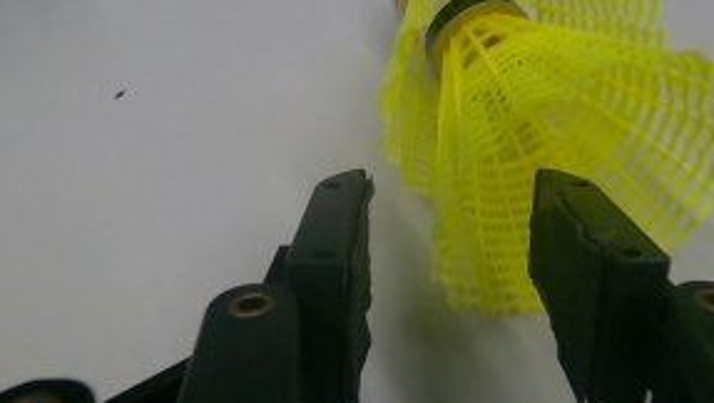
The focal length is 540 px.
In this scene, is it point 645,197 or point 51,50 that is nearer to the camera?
point 645,197

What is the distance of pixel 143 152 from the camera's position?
0.488 feet

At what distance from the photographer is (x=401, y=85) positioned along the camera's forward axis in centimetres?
12.6

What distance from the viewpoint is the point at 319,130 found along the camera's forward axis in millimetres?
150

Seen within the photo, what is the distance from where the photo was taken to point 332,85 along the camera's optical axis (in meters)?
0.159

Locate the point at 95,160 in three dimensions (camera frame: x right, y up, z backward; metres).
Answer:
(-0.068, 0.011, -0.148)

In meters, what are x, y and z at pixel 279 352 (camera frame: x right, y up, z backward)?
(-0.008, -0.016, -0.060)

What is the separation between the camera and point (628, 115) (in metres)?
0.122

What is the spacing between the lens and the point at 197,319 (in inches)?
4.86

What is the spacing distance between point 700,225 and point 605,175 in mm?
36

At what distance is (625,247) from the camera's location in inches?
2.69

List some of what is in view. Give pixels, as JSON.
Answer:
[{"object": "stacked yellow shuttlecocks", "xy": [551, 115]}]

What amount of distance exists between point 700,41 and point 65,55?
198 mm

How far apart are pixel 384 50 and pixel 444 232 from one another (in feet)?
0.236

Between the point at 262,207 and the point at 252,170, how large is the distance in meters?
0.012

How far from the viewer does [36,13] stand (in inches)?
7.18

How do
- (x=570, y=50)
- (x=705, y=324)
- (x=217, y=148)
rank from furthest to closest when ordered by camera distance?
1. (x=217, y=148)
2. (x=570, y=50)
3. (x=705, y=324)

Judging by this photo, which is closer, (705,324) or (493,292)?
(705,324)
